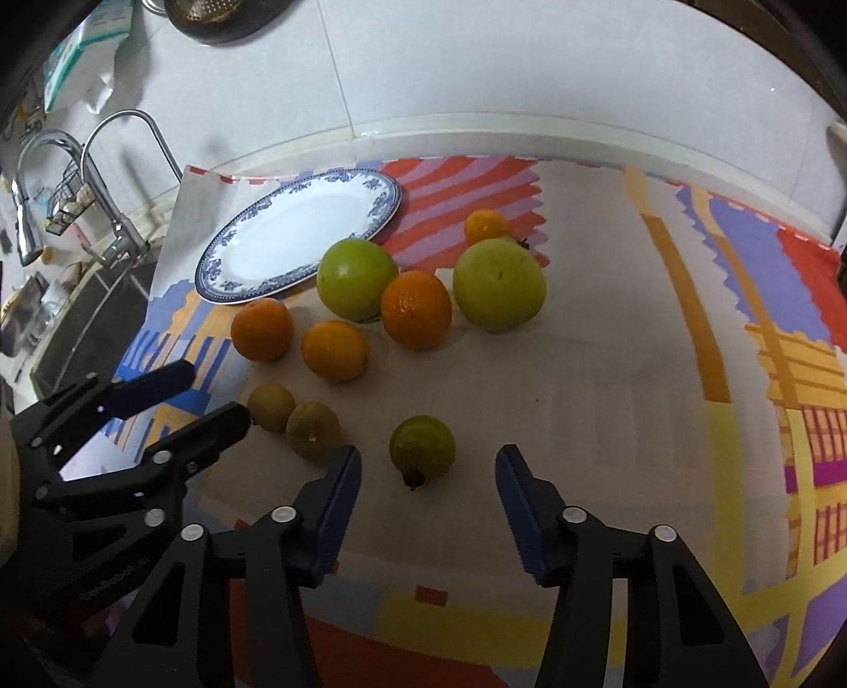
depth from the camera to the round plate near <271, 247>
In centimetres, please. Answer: Approximately 27.2 centimetres.
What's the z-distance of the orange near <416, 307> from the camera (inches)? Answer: About 6.2 inches.
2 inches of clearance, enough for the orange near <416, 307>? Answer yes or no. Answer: Yes.
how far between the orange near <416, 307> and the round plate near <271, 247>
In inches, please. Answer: About 7.9 inches, straight-line.
